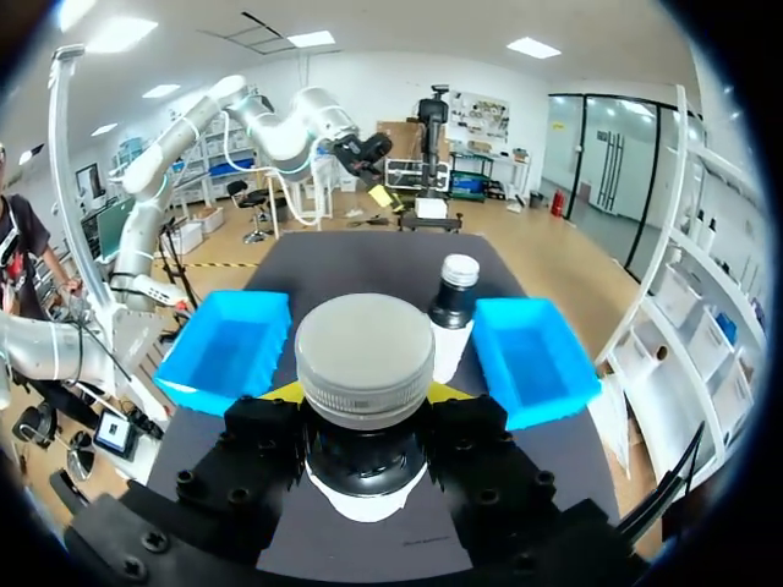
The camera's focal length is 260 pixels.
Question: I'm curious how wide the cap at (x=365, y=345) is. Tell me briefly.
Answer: 1.6 in wide.

